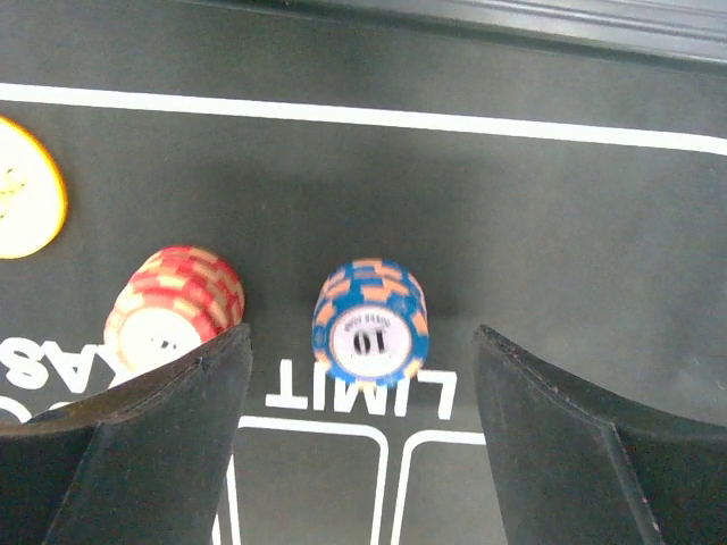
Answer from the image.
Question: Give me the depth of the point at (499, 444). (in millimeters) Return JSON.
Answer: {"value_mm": 118}

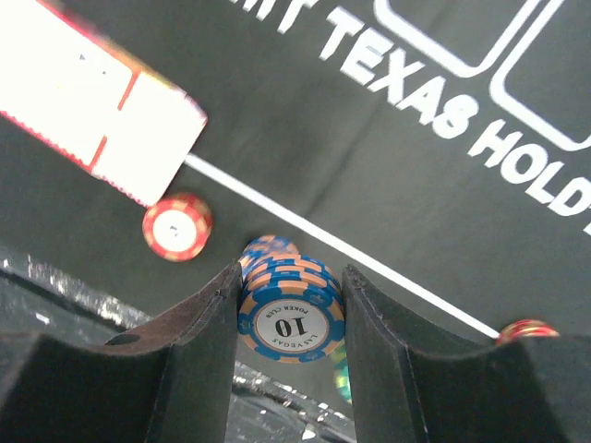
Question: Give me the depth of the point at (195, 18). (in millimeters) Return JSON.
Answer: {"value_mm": 200}

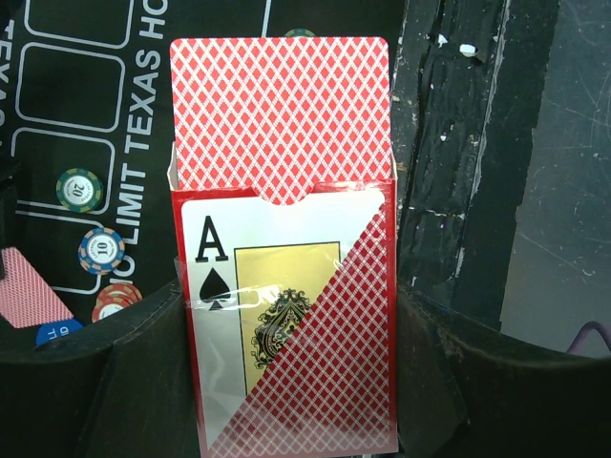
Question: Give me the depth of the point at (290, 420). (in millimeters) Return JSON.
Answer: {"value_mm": 116}

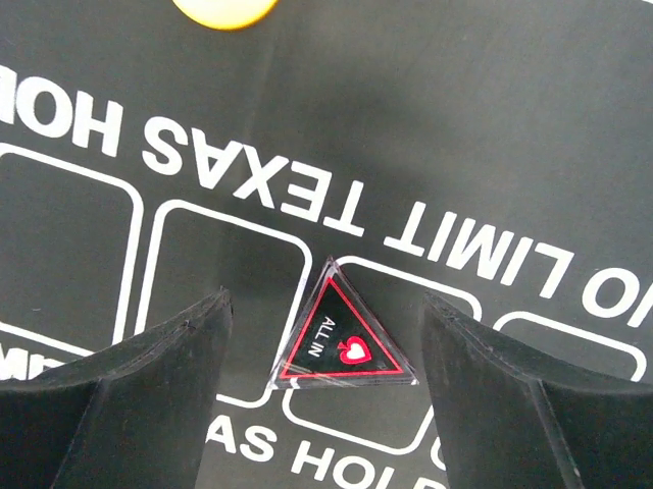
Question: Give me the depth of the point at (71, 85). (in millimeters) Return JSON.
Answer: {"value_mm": 162}

